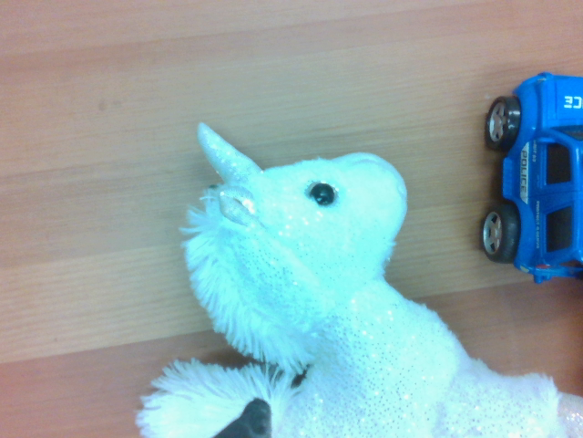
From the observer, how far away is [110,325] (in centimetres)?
24.4

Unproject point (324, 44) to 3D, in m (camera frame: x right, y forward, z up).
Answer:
(0.016, 0.259, 0.082)

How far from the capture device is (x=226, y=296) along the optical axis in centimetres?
21.5

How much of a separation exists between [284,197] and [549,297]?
14.6 centimetres

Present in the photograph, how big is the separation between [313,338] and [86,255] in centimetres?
11.1

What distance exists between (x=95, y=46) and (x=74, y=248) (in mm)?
91

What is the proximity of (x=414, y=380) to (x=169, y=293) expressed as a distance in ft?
0.38

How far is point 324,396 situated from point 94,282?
11.6 centimetres

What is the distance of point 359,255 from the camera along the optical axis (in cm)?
19.9

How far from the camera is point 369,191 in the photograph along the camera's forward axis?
0.671ft

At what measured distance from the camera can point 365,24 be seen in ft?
0.86

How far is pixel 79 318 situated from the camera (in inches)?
9.56

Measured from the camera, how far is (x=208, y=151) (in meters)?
0.23

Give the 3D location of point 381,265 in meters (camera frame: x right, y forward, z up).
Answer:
(0.033, 0.204, -0.017)

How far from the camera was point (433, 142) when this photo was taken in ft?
0.86

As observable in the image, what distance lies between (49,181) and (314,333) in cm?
13.7

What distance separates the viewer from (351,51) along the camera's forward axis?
0.26 m

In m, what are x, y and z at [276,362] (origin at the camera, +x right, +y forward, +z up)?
(-0.006, 0.215, -0.056)
